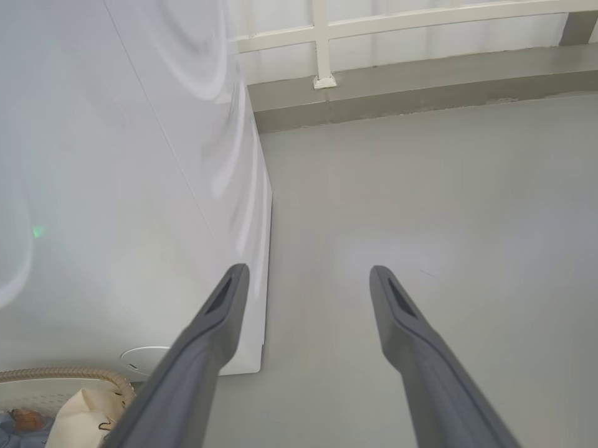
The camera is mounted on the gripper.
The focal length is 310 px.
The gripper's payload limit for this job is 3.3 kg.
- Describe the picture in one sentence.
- Two dark gripper fingers point over a plain grey floor, with a glossy white appliance-like surface and part of a basket holding cloth-like items on the left, and a white railing at the back.
- Relative to the camera, is the spot at pixel (46, 122) nearer than the white railing at (326, 37)? Return a boolean.
- true
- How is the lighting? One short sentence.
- The scene is evenly lit, with soft reflections on the glossy white surface.
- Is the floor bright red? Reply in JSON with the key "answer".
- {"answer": "no"}
- Need depth of the spot at pixel (436, 78) from the camera. In cm, please. Reply in plain English.
- Relative to the camera, the spot at pixel (436, 78) sits at a depth of 86.6 centimeters.
- From this vantage point, how far off is the spot at pixel (2, 353)? In cm, please. Reply in plain English.
- The spot at pixel (2, 353) has a depth from the camera of 33.6 centimeters.
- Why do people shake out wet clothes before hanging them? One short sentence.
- Shaking them out helps reduce wrinkles as they dry.
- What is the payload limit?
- 3.3 kg
